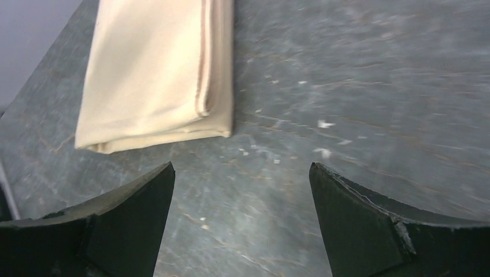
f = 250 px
To grasp the wrap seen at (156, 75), the jaws have to slide left.
The wrap lies ahead of the gripper tips, along the gripper axis, by 126 millimetres.
